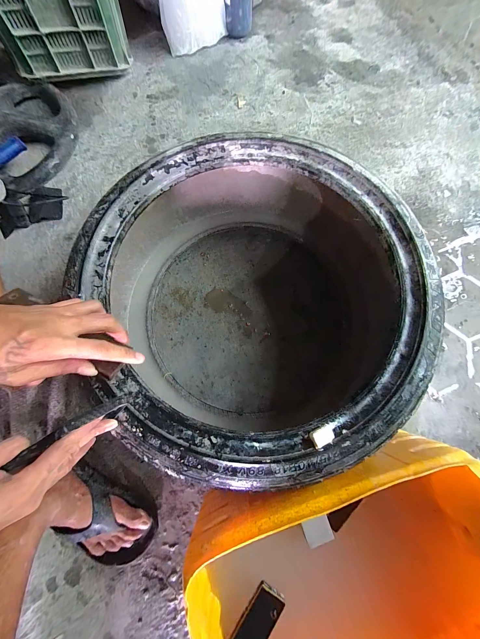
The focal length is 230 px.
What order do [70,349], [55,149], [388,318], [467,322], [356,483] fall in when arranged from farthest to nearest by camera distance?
[55,149] > [467,322] > [388,318] > [356,483] > [70,349]

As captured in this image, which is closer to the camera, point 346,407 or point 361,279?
point 346,407

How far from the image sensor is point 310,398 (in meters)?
0.493

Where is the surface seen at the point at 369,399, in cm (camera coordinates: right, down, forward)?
(17.5, 10.9, 31.4)

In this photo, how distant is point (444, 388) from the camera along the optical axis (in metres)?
0.536

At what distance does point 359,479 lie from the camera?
294 millimetres

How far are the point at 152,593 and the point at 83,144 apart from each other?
1.132 meters

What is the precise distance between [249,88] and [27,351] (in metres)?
1.013

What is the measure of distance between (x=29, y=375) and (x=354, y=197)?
0.512 meters

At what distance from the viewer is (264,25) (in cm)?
85.5

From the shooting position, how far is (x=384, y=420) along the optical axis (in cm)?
29.8

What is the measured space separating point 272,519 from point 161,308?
1.526ft

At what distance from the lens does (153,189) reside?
1.308 feet

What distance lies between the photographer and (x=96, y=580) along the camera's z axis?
17.02 inches

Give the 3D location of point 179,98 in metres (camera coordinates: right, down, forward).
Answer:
(-0.200, -0.732, 0.768)

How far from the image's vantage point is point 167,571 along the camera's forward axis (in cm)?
43.6

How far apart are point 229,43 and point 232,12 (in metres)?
0.072

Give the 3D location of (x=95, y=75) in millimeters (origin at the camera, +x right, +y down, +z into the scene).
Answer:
(-481, -813, 773)

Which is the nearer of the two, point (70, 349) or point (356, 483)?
point (70, 349)

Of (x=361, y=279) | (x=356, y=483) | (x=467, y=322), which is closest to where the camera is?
(x=356, y=483)

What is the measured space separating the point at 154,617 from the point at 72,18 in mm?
1459

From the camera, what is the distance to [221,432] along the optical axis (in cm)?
30.6

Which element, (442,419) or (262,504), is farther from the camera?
(442,419)
